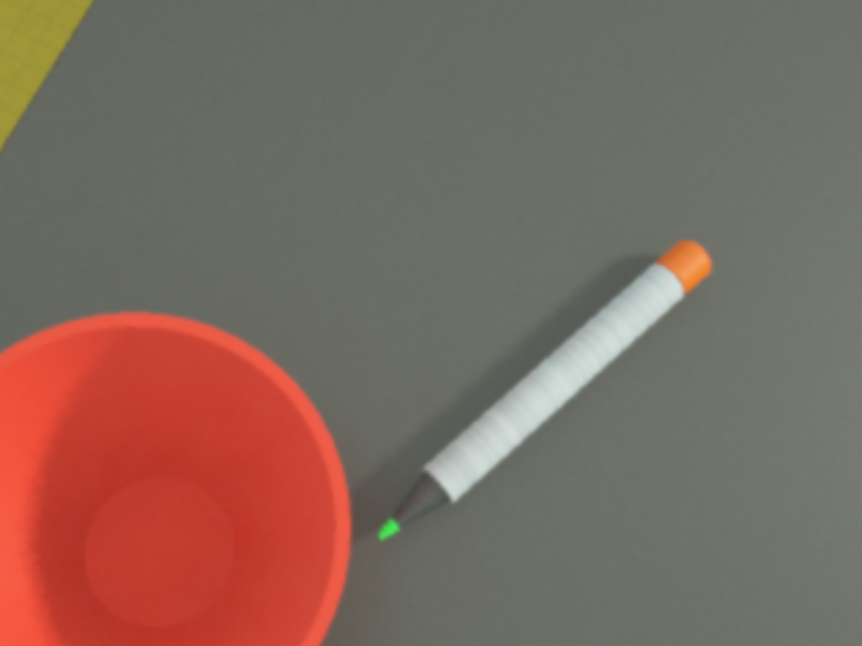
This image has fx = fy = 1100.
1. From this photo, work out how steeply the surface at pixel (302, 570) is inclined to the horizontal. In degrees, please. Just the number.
60
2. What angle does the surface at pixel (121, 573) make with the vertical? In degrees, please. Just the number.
90
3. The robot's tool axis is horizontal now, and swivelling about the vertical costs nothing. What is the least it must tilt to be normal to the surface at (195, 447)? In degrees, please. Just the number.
33
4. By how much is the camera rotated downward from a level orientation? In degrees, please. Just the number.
72
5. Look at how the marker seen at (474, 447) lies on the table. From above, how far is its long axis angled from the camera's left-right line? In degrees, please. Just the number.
42
